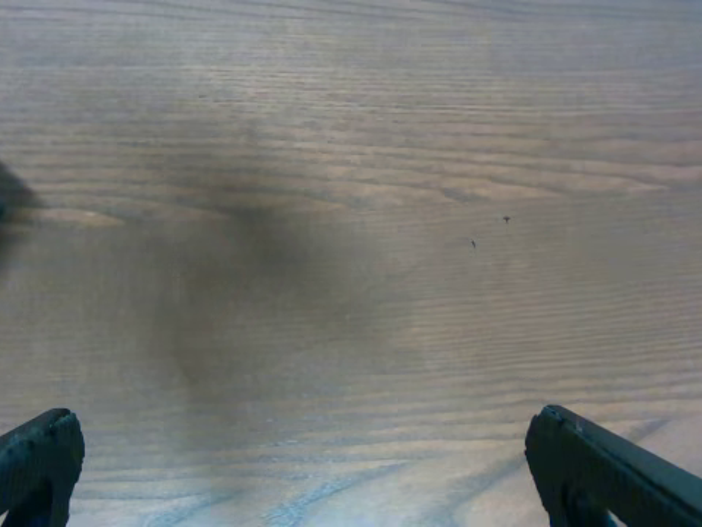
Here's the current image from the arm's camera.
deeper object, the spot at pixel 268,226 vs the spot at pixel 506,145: The spot at pixel 506,145.
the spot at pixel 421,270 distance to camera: 35.6 cm.
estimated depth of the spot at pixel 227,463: 28.2 cm.
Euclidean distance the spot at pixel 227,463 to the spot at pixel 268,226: 16.1 cm.
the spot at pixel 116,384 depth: 28.4 cm.
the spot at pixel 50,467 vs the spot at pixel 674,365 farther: The spot at pixel 674,365.
